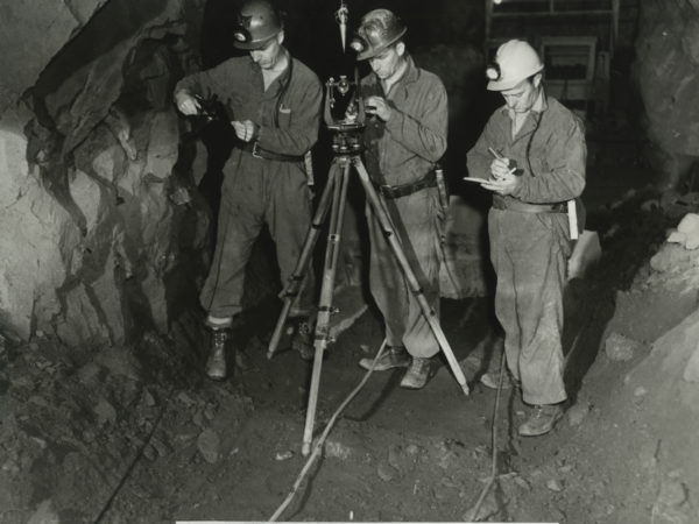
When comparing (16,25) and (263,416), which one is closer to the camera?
(16,25)

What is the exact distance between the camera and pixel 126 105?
493cm

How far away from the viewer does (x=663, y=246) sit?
18.7 feet

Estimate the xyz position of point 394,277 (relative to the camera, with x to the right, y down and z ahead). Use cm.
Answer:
(30, 10, 539)

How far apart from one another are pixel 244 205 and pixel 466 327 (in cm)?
212

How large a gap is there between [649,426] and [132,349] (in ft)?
9.78

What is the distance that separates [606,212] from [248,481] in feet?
16.6

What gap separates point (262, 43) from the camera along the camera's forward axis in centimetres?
486

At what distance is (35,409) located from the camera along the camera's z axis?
164 inches

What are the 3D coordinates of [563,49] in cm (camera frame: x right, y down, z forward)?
(301, -299, 1150)

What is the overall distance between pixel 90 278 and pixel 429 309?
6.59ft

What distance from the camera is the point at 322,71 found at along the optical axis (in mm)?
7547

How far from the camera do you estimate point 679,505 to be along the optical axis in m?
3.69

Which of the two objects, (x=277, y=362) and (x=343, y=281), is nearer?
(x=277, y=362)

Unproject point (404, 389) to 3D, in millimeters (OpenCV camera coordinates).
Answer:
(364, 838, 5375)

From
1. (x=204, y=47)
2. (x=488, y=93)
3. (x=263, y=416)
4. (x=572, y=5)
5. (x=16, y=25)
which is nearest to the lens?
(x=16, y=25)

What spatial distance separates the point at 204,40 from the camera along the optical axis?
20.5ft

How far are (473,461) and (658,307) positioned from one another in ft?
5.32

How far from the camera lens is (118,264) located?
496 centimetres

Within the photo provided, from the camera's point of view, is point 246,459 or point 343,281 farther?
point 343,281

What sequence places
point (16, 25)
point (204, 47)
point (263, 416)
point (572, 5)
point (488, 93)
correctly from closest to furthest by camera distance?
point (16, 25) → point (263, 416) → point (204, 47) → point (488, 93) → point (572, 5)

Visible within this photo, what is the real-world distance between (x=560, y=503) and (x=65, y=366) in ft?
8.99

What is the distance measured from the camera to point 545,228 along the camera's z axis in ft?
14.8
